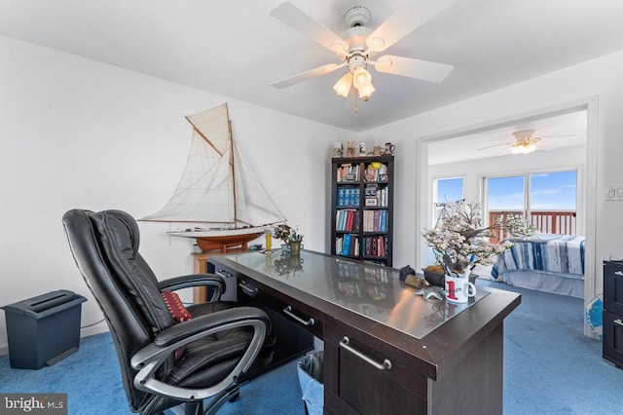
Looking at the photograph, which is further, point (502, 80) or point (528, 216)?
point (528, 216)

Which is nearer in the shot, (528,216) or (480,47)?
(480,47)

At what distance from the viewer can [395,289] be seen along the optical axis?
3.84ft

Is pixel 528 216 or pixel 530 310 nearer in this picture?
pixel 530 310

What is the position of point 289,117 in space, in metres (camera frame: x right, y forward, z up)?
(-0.30, 3.41, 1.22)

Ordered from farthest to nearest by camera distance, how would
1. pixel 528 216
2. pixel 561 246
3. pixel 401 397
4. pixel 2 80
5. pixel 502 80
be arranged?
1. pixel 528 216
2. pixel 561 246
3. pixel 502 80
4. pixel 2 80
5. pixel 401 397

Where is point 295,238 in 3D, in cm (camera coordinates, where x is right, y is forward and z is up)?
(-13, 200, -24)

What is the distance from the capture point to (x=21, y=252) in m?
1.96

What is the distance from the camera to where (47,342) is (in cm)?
175

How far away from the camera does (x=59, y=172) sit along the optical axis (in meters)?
2.09

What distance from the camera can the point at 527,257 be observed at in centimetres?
353

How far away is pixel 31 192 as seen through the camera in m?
1.99

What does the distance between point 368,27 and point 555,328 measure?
3057 mm

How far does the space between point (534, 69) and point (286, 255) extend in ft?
9.09

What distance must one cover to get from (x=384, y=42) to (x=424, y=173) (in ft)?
7.64

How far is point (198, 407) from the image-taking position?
1.08m

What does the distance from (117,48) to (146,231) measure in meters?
1.56

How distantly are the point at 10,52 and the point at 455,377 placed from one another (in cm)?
341

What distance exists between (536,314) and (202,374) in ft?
11.0

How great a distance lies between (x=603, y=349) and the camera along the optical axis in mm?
1885

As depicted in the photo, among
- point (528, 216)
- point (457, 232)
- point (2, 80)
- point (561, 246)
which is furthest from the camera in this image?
point (528, 216)

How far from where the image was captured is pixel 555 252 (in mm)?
3305

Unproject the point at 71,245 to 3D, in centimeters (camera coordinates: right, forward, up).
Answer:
(-77, 81, -12)
